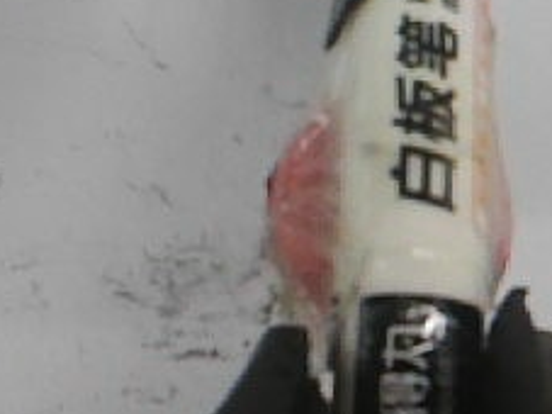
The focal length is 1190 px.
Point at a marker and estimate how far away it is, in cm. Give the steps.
Location: (390, 203)
Opposite edges: (270, 217), (506, 218)
Size in pixels = √((506 − 270)² + (218 − 217)²) = 236 px
True size ≈ 2.6 cm
Depth = focal length × true size / size in pixels = 1190 × 2.6 / 236 = 13.1 cm
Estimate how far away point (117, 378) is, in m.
0.234
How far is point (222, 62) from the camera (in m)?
0.209
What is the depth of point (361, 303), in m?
0.114
